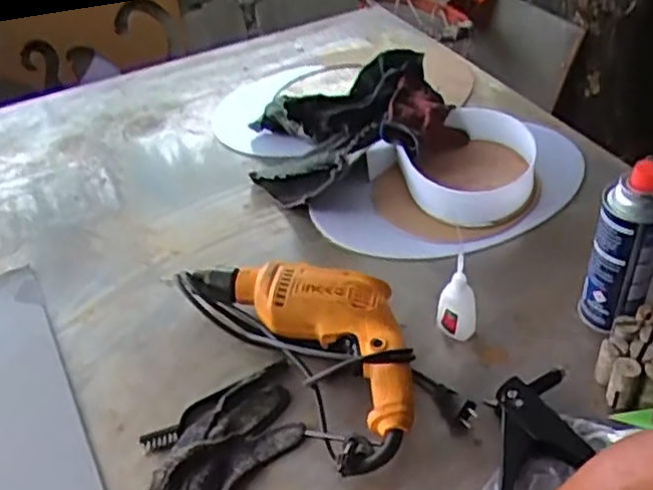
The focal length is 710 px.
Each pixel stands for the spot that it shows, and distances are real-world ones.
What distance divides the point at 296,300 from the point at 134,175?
409 mm

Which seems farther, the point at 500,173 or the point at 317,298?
the point at 500,173

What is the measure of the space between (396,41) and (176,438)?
0.792 m

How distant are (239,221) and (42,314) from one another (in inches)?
10.48

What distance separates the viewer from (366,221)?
926 millimetres

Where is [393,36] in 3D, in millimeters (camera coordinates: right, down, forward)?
(116, -359, 1225)

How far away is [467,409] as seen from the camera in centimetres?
67.9

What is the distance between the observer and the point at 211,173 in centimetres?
103.1

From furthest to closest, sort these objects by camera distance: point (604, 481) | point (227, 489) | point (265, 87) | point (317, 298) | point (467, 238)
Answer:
point (265, 87)
point (467, 238)
point (317, 298)
point (227, 489)
point (604, 481)

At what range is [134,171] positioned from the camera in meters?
1.052

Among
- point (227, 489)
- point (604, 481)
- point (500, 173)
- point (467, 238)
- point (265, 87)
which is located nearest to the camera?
point (604, 481)

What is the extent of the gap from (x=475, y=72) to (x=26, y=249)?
706mm

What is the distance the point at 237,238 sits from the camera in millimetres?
943

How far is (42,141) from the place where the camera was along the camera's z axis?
112.5cm

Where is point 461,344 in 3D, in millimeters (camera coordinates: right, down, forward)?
(148, 109, 771)

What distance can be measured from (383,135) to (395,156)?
0.035 meters

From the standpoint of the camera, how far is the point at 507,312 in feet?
2.596

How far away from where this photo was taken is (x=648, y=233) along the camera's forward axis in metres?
0.656

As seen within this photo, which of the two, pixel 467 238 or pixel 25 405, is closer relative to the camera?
pixel 25 405

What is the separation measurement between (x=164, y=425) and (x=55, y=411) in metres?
0.117

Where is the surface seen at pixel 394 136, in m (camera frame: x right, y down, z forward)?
(0.090, -0.143, 0.937)

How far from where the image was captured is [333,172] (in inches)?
35.96

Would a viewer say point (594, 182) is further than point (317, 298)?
Yes
